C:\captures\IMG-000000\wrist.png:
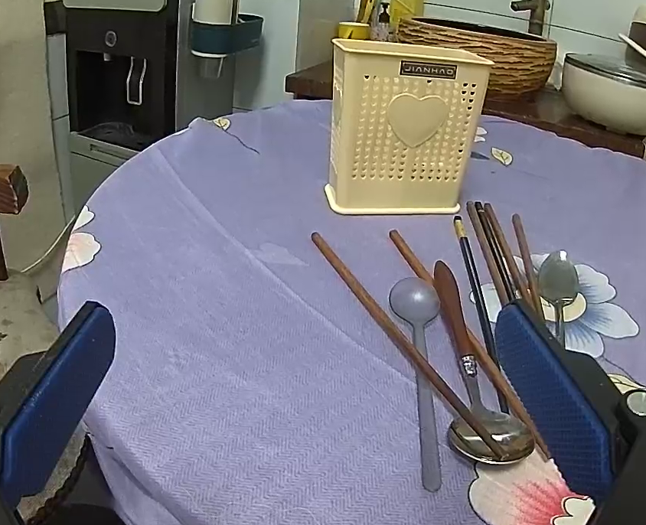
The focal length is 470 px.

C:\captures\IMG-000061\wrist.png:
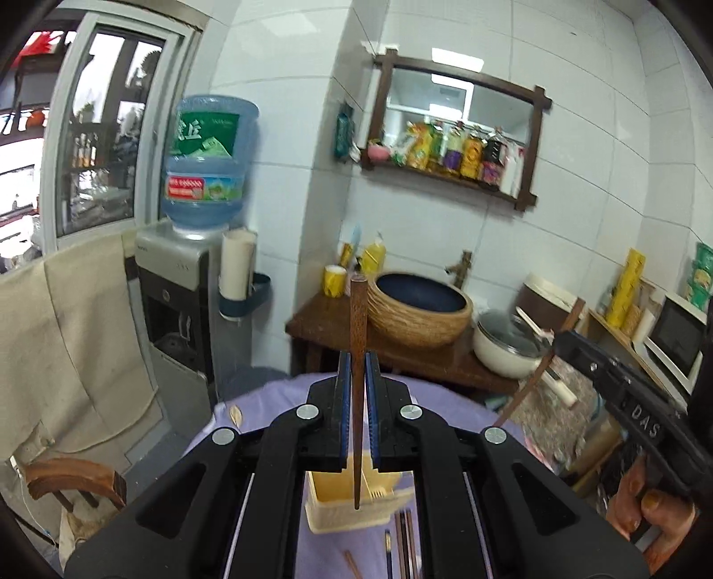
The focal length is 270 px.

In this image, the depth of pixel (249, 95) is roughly 69 cm.
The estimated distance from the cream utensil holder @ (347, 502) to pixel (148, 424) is 112 cm.
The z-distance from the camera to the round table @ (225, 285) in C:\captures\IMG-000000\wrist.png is 34 cm.
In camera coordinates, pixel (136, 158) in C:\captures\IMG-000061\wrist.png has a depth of 59 cm.
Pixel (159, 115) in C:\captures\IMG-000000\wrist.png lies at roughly 89 cm from the camera.
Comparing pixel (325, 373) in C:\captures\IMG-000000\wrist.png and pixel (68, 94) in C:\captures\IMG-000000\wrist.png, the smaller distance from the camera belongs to pixel (325, 373) in C:\captures\IMG-000000\wrist.png.
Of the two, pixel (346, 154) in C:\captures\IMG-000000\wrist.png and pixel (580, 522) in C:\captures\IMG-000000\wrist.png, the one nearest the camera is pixel (580, 522) in C:\captures\IMG-000000\wrist.png.
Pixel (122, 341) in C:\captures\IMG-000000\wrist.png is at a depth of 27 cm.
